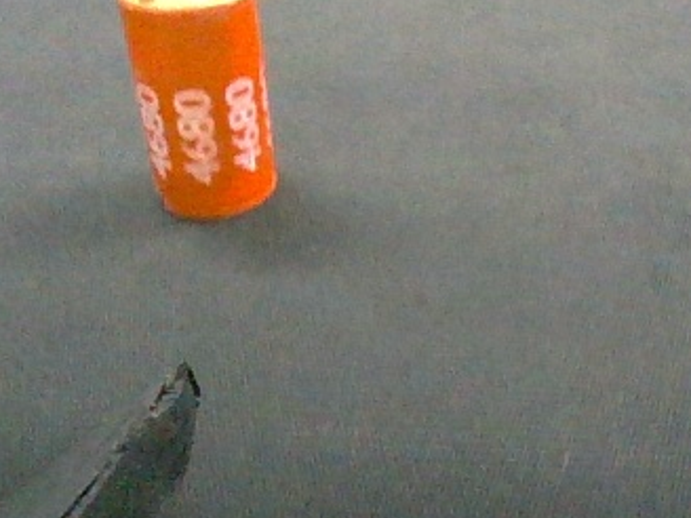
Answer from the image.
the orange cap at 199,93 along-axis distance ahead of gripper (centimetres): 19.5
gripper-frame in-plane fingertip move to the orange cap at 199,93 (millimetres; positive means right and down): [-93, 39]
